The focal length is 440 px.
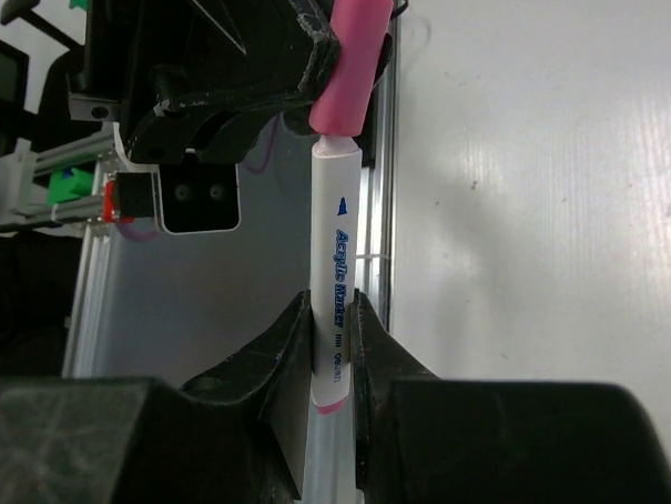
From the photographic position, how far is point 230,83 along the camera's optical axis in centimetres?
12.8

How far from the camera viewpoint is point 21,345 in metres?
0.88

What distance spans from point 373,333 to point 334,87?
57 millimetres

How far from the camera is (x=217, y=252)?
0.60 metres

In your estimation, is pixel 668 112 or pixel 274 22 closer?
pixel 274 22

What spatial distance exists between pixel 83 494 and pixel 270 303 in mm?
512

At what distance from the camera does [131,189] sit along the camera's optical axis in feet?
0.72

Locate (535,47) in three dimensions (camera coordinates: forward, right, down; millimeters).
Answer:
(421, 198, -203)

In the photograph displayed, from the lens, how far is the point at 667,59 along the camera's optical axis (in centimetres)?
35.9

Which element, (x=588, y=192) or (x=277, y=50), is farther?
(x=588, y=192)

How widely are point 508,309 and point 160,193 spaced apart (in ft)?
1.01

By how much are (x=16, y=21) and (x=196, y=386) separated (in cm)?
212.2

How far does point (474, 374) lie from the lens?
39.5cm

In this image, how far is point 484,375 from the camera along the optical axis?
0.39 metres

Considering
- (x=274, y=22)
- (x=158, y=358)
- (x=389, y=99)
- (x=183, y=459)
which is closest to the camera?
(x=183, y=459)

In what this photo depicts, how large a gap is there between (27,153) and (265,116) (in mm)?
950

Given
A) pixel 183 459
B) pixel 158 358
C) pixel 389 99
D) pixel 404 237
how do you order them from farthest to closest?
pixel 158 358
pixel 389 99
pixel 404 237
pixel 183 459

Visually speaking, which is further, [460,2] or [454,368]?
[460,2]

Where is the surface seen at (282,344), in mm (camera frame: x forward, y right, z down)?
(98, -12, 21)

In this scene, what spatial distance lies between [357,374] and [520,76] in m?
0.43

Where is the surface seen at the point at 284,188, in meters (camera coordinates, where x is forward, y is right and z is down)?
(0.558, -0.065, -0.082)

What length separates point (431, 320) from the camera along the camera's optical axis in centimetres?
42.5

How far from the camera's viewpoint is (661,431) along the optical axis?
31.6 centimetres
